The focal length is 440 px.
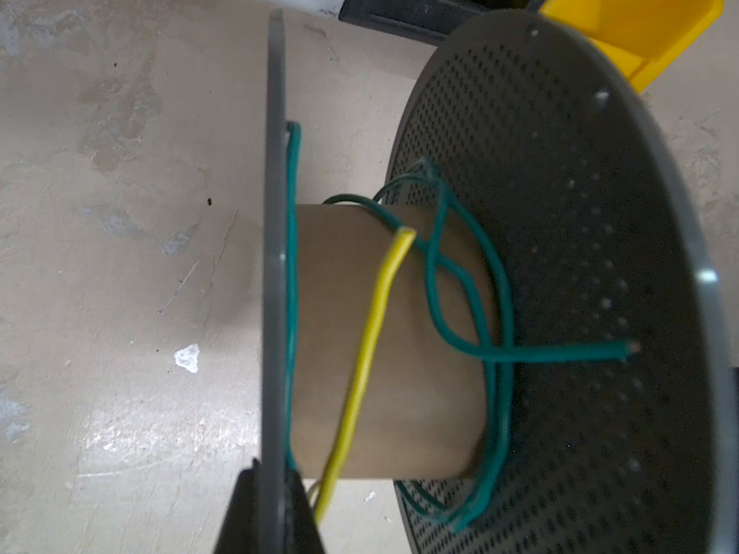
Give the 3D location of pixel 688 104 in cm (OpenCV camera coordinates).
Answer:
(27.3, -14.6, 45.0)

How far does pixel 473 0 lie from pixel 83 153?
279 millimetres

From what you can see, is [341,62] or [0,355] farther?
[341,62]

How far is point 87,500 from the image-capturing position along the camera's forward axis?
0.249m

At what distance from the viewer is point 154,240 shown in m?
0.252

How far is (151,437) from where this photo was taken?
10.34 inches

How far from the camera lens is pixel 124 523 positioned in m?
0.261

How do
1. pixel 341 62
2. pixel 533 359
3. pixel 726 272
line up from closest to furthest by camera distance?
pixel 533 359 < pixel 341 62 < pixel 726 272

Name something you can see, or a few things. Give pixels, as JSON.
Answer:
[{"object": "cardboard core", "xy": [390, 344]}]

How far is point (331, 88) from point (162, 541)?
305mm

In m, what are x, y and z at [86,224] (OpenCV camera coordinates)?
(-0.171, -0.029, 0.232)

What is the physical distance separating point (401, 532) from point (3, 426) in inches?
11.21

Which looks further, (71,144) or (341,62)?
(341,62)

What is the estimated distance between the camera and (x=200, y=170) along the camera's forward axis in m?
0.260

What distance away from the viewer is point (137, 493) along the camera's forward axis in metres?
0.262

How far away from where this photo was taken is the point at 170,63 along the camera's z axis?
9.65 inches

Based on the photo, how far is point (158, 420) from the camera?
0.865 feet

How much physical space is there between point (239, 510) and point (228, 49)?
0.263 m
